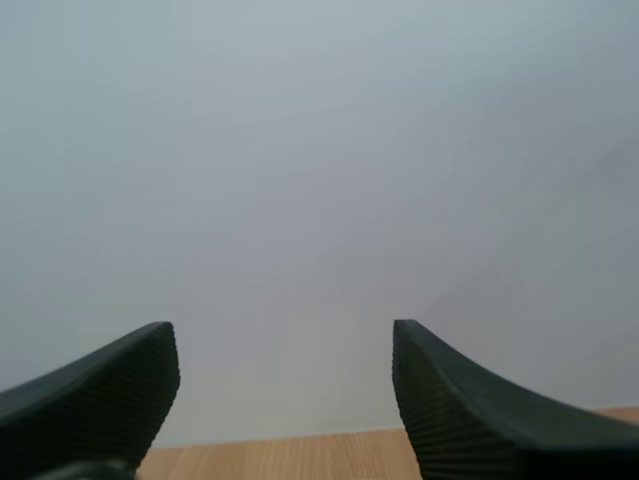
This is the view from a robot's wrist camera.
Check if the surface at x=289, y=340 is closer to camera than the surface at x=244, y=92. -> no
How far into the scene is the surface at x=385, y=432, counting from the camera (cm)? -> ~45.8cm
Could you check if the surface at x=537, y=330 is closer to the camera than 70cm? -> yes
Looking at this photo, what's the depth of the surface at x=238, y=252 (cm)? -> ~40.8cm
Is the surface at x=613, y=356 nearer than 18cm to the camera or not? -> no
what depth is the surface at x=486, y=220 at
In cm, please. -> ~40.0cm
